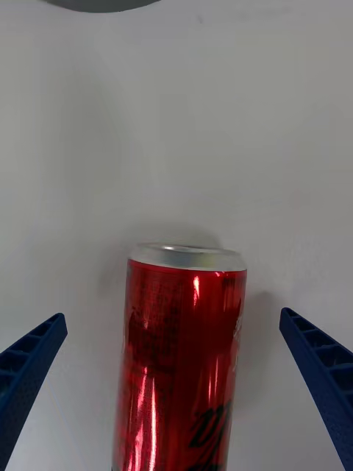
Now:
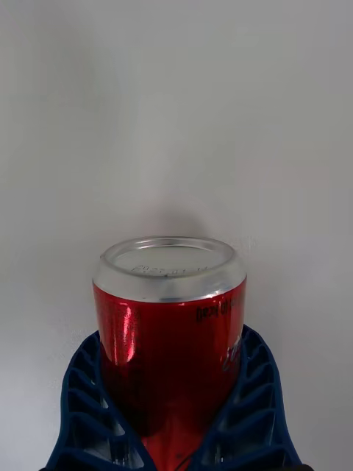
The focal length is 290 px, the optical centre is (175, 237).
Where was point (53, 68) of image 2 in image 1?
[115, 103]
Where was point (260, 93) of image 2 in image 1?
[283, 143]
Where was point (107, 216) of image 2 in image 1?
[141, 229]
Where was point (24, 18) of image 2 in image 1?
[100, 65]
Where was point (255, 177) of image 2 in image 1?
[274, 211]
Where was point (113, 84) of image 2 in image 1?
[163, 121]
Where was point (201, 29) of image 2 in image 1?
[240, 88]
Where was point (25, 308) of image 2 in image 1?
[53, 305]
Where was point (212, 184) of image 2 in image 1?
[236, 212]
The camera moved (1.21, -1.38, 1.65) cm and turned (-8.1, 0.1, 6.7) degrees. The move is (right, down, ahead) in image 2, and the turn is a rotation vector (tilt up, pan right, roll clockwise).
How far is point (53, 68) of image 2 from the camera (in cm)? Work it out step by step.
Match in image 1: (115, 103)
Lens distortion: small
Corrected for the turn = (115, 103) rotated by (8.1, -0.1, -6.7) degrees = (91, 58)
Parallax in x = 91 - 53 = 38 px
Pixels from centre = 91 - 175 = -84 px
Depth = (focal length · move right - pixels from centre · move ahead) / parallax = (290 · 1.21 - (-84) · 1.65) / 38 = (350.9 - (-138.6)) / 38 = 489.5 / 38 = 12.9 cm
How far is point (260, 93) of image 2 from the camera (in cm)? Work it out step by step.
Match in image 1: (283, 143)
Lens distortion: small
Corrected for the turn = (283, 143) rotated by (8.1, -0.1, -6.7) degrees = (274, 82)
Parallax in x = 274 - 260 = 14 px
Pixels from centre = 274 - 175 = 99 px
Depth = (focal length · move right - pixels from centre · move ahead) / parallax = (290 · 1.21 - 99 · 1.65) / 14 = (350.9 - 163.35) / 14 = 187.55 / 14 = 13.4 cm
